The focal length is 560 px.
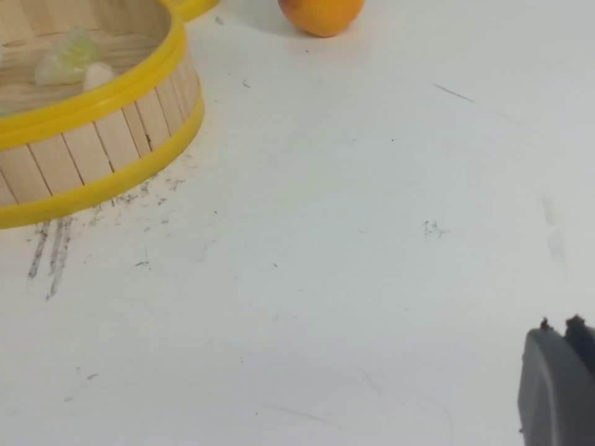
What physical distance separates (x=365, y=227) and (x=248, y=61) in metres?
0.238

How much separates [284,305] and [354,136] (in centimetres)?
15.6

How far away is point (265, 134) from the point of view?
15.93 inches

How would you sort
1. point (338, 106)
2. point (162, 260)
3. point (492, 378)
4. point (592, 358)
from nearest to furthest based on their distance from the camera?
point (592, 358)
point (492, 378)
point (162, 260)
point (338, 106)

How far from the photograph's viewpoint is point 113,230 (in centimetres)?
34.1

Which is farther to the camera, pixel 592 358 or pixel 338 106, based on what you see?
pixel 338 106

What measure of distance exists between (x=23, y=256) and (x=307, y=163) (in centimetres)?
17.6

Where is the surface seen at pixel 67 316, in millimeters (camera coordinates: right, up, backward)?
(-115, -47, -293)

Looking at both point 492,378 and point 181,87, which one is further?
point 181,87

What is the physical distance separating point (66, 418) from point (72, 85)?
257 mm

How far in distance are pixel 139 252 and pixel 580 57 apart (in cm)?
37.4

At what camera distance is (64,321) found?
0.953ft

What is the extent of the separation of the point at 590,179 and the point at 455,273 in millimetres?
119

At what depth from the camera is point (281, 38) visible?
1.713 ft

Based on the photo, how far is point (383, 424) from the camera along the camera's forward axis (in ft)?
0.751

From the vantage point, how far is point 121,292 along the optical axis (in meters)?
0.303

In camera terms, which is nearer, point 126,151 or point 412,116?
point 126,151

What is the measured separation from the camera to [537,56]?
1.496 feet

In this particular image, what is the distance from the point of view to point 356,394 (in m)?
0.241

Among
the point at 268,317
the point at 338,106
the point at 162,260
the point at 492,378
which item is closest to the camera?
the point at 492,378

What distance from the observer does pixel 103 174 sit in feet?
1.160

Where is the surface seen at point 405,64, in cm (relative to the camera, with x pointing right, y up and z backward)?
(9.0, 13.2, -46.6)

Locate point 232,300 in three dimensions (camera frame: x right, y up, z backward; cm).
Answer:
(-3.3, -3.9, -29.0)
